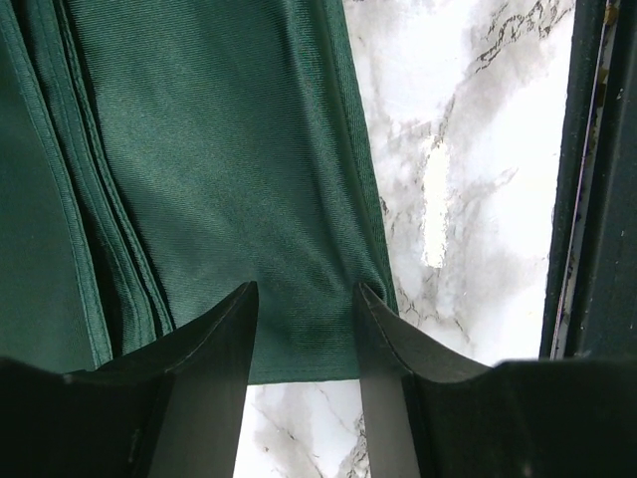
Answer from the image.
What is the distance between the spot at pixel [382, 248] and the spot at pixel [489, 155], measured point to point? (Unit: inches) 2.1
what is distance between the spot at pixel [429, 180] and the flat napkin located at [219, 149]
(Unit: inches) 3.1
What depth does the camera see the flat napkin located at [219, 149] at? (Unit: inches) 5.6
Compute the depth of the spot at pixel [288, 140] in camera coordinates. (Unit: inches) 5.6
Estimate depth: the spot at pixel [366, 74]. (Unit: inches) 5.5
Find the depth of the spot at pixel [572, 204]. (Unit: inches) 5.8
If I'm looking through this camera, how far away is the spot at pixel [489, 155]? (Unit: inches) 5.7
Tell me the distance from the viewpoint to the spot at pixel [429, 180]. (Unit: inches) 5.8
